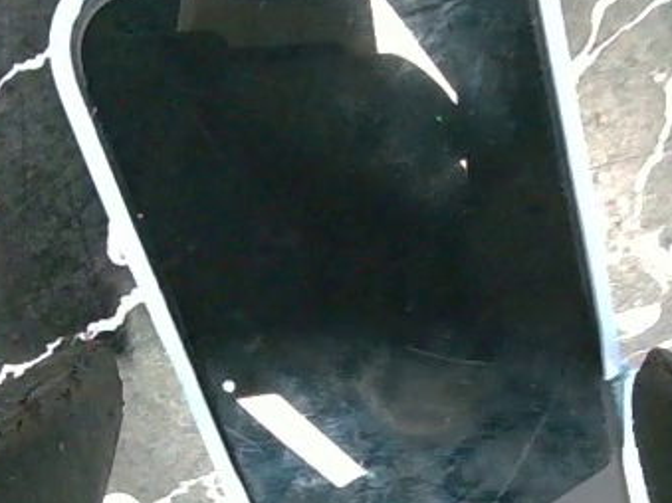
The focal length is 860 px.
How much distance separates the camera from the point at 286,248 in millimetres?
142

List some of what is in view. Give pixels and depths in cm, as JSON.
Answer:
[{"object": "pale blue case", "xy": [355, 280], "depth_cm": 14.5}]

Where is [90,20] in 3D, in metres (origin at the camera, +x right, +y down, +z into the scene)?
(-0.035, -0.033, 0.127)

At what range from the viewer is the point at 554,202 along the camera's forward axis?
144 millimetres

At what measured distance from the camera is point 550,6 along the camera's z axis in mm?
134

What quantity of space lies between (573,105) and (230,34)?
0.055 metres

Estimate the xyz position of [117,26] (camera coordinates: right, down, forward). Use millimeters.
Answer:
(-32, -33, 127)

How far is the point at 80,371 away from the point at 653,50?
107 mm

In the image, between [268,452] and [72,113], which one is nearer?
[72,113]

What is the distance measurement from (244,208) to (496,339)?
5.0 cm

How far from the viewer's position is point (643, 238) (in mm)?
157

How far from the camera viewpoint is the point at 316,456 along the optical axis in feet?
0.510

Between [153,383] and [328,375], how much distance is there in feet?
0.113

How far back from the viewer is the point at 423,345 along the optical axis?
0.493 feet

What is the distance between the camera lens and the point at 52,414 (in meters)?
0.123

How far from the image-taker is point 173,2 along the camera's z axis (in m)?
0.127

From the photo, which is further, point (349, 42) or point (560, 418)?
point (560, 418)
